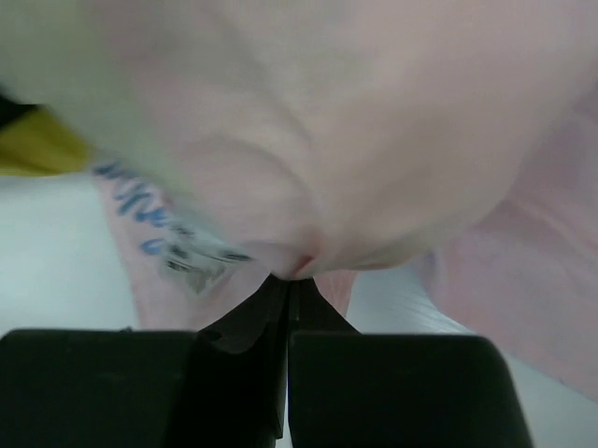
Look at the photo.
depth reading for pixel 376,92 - 15.8 centimeters
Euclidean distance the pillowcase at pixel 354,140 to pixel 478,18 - 7.9 centimeters
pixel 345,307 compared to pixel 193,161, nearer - pixel 193,161
